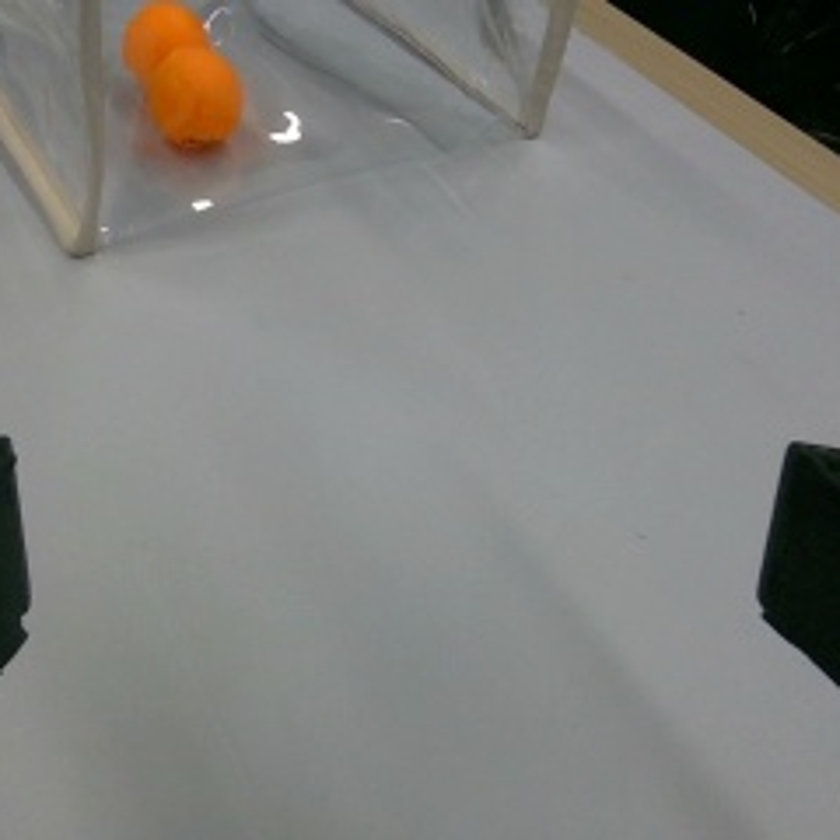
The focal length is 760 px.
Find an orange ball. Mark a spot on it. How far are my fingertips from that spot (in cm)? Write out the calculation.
Where the fingertips would meet: at (387, 477), depth ≈ 11.2 cm
Orange ball: at (197, 99), depth ≈ 31.1 cm
Ahead = object depth − fingertip depth = 31.1 − 11.2 = 19.9 cm
Right of the fingertips ≈ -6.2 cm
Down from the fingertips ≈ -14.1 cm
Total distance = √(ahead² + right² + down²) = √(19.9² + (-6.2)² + (-14.1)²) = 25.2 cm
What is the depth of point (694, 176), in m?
0.375
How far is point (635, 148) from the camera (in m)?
0.383
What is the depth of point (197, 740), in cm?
18.7
